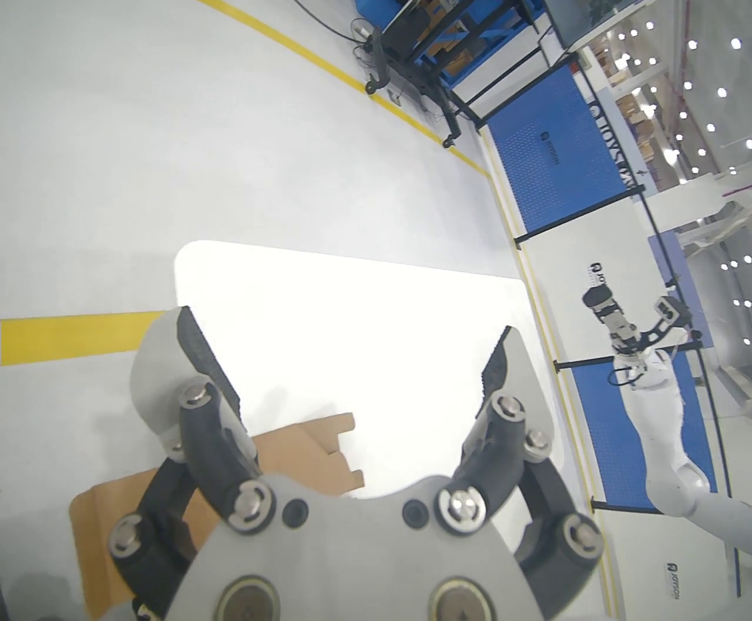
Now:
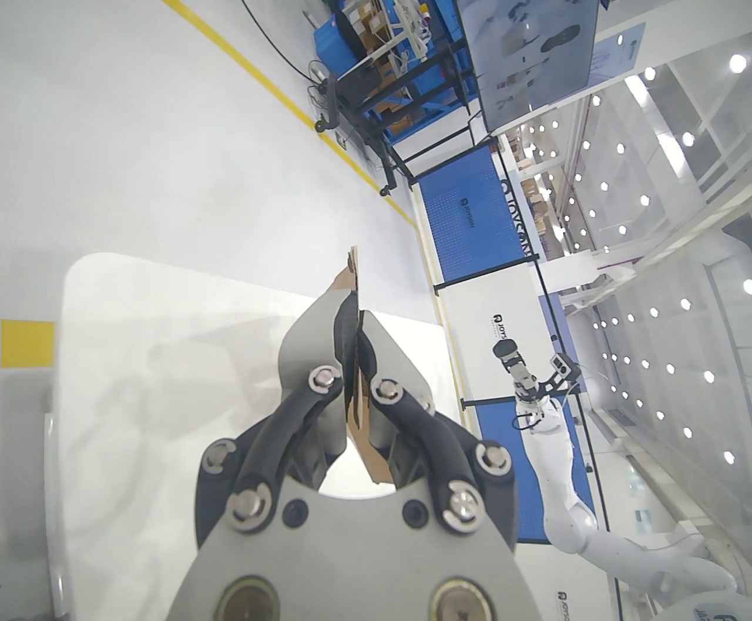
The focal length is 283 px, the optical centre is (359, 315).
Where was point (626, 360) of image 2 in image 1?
out of view
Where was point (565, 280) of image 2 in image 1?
[682, 213]
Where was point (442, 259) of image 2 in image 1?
[522, 206]
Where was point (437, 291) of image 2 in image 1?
[519, 245]
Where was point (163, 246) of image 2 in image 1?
[244, 236]
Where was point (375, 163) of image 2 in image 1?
[434, 112]
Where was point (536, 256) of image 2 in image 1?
[640, 188]
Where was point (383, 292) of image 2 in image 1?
[455, 253]
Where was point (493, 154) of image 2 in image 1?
[576, 74]
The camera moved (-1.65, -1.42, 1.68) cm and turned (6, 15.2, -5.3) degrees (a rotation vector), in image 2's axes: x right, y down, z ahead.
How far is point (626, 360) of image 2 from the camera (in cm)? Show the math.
In image 1: out of view, so can't triangulate
Depth ≈ 512.1 cm
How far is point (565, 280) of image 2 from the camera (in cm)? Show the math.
In image 1: (682, 213)
Lens distortion: too large to triangulate
Depth ≈ 431.9 cm
